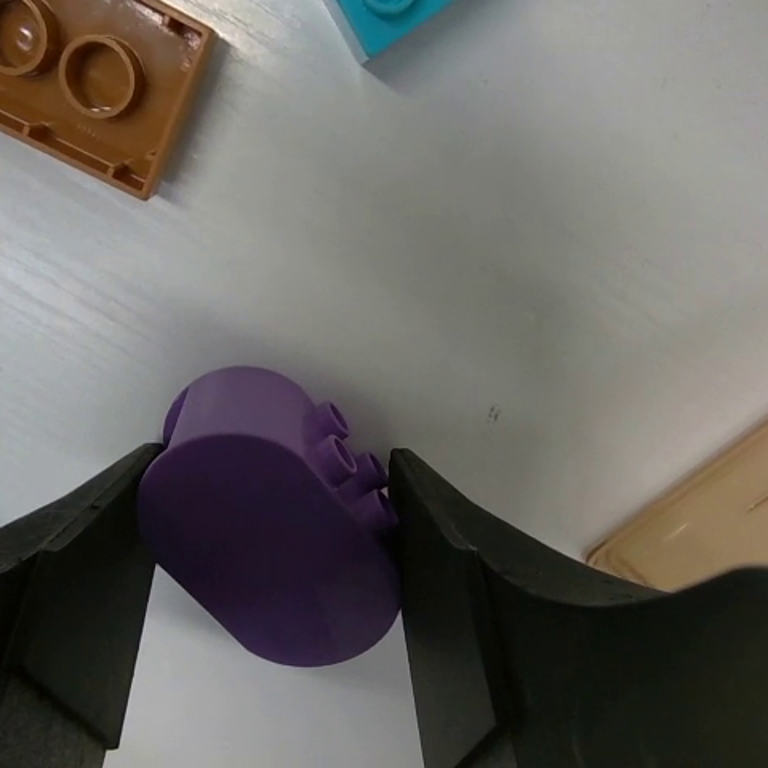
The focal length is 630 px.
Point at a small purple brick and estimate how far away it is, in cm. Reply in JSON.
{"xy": [263, 516], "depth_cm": 11.8}
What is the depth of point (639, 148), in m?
0.122
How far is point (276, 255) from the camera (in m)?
0.131
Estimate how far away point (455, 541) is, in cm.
8.8
